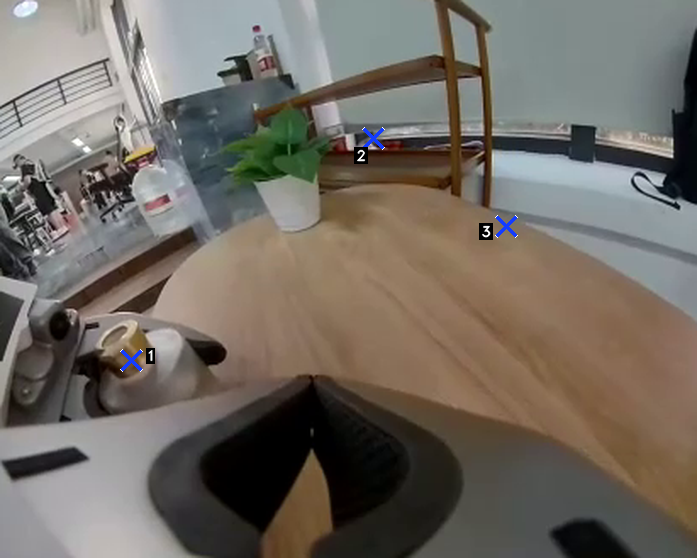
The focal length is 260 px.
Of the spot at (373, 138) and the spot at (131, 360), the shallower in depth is the spot at (131, 360).
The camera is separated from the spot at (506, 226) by 13 in.
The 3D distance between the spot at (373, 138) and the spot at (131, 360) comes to 48 in.
